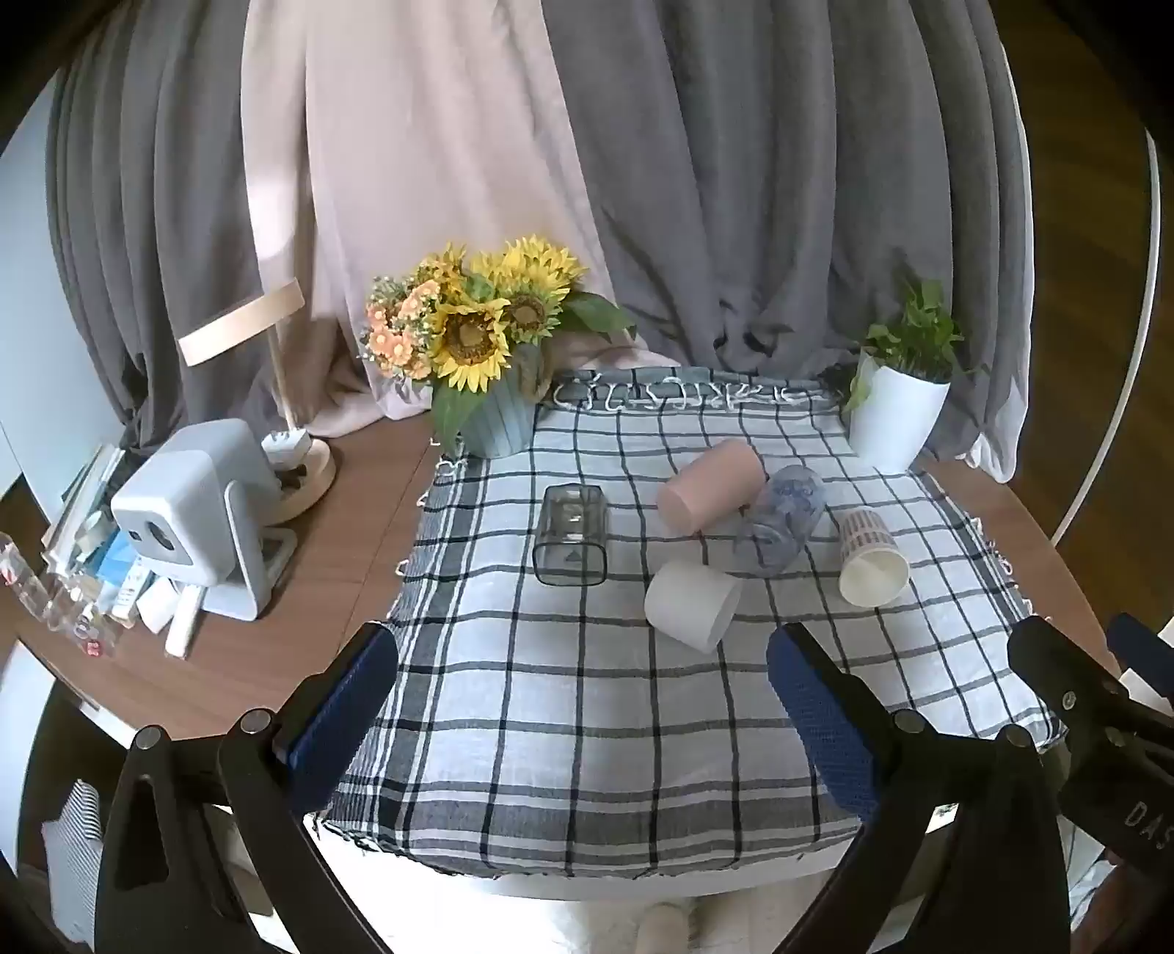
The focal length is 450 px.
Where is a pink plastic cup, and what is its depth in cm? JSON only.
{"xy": [709, 485], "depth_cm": 44.7}
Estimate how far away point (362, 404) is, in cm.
69.5
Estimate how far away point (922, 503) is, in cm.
47.8
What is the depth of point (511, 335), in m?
0.413
